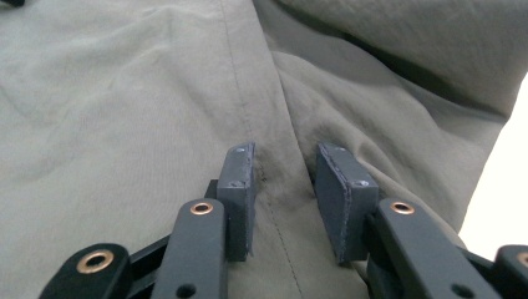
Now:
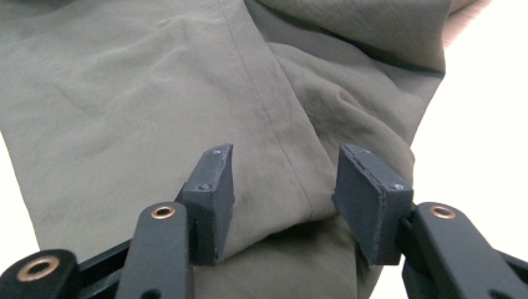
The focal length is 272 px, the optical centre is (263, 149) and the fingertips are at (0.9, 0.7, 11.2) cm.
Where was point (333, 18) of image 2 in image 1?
[370, 19]
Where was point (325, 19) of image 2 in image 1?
[358, 20]
